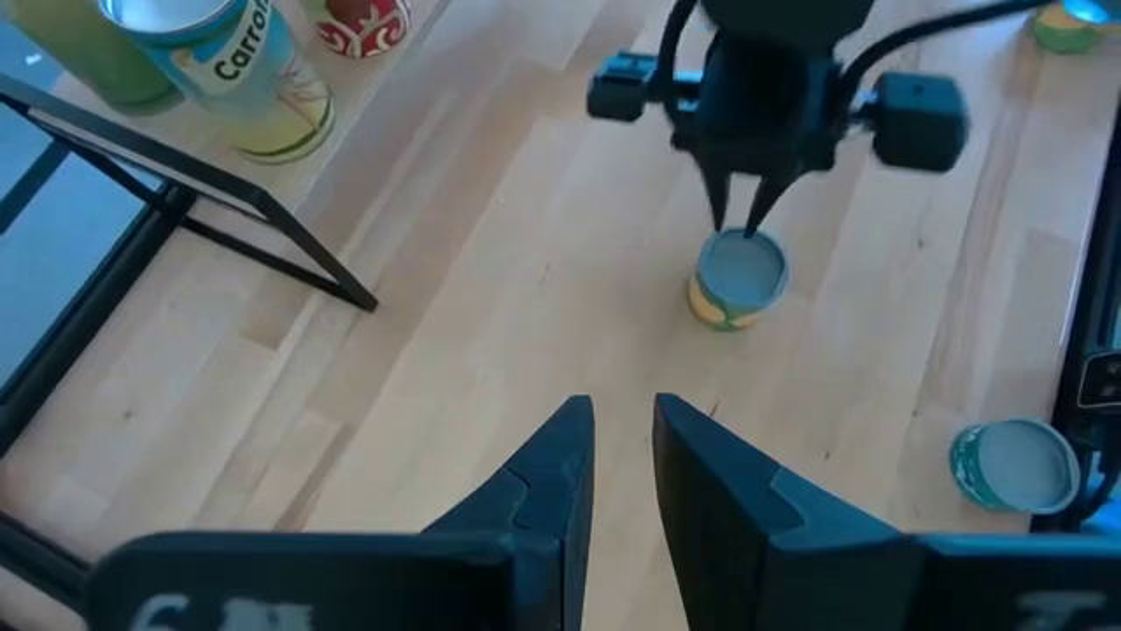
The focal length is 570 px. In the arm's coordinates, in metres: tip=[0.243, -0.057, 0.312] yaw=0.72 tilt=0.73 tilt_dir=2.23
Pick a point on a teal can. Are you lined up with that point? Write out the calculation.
Teal can: at (1013, 461)
Spot straight below the gripper: (558, 512)
Error right in the picture: about 0.311 m
Error up in the picture: about 0.030 m
Picture right, in the arm's axes = (cos(yaw), sin(yaw)) = (cos(0.72), sin(0.72)) = (0.752, 0.659)
Picture up, in the arm's axes = (-sin(yaw), cos(yaw)) = (-0.659, 0.752)
Move = error right * picture right + error up * picture up = 0.311 * (0.752, 0.659) + 0.030 * (-0.659, 0.752) = (0.214, 0.228) m
New position = tip + move = (0.243, -0.057) + (0.214, 0.228) = (0.457, 0.171) m
Length of the move = sqrt(0.214^2 + 0.228^2) = 0.313 m
Lined up (within 0.02 m)? 0.313 >= 0.02, so no
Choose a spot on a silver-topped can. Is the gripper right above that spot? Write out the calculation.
Silver-topped can: at (219, 42)
Spot straight below the gripper: (558, 512)
Error right in the picture: about -0.166 m
Error up in the picture: about 0.192 m
Picture right, in the arm's axes = (cos(yaw), sin(yaw)) = (cos(0.72), sin(0.72)) = (0.752, 0.659)
Picture up, in the arm's axes = (-sin(yaw), cos(yaw)) = (-0.659, 0.752)
Move = error right * picture right + error up * picture up = -0.166 * (0.752, 0.659) + 0.192 * (-0.659, 0.752) = (-0.251, 0.035) m
New position = tip + move = (0.243, -0.057) + (-0.251, 0.035) = (-0.008, -0.022) m
Length of the move = sqrt((-0.251)^2 + 0.035^2) = 0.253 m
Lined up (within 0.02 m)? 0.253 >= 0.02, so no
